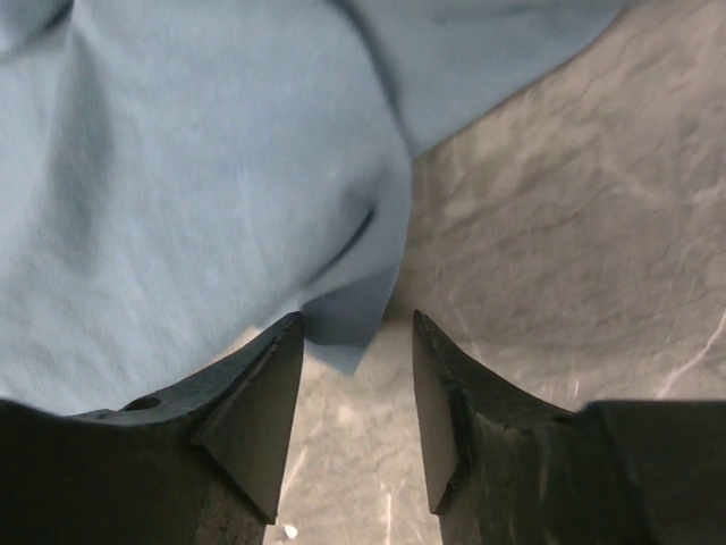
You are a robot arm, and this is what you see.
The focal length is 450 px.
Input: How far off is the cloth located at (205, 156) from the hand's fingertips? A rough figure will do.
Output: 0.07 m
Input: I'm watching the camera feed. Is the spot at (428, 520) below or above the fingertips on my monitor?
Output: below
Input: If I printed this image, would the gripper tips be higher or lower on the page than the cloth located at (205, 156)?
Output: lower
